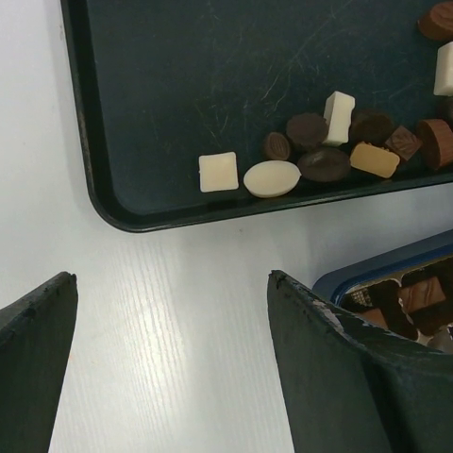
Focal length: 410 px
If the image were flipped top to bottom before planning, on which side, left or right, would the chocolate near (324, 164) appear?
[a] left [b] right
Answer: [b] right
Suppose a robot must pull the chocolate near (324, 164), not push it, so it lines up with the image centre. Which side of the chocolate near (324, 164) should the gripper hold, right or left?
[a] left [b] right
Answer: [a] left
